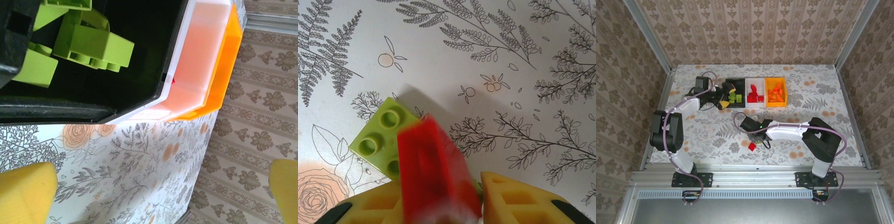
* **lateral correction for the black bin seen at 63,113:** left
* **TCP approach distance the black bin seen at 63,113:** 2 inches
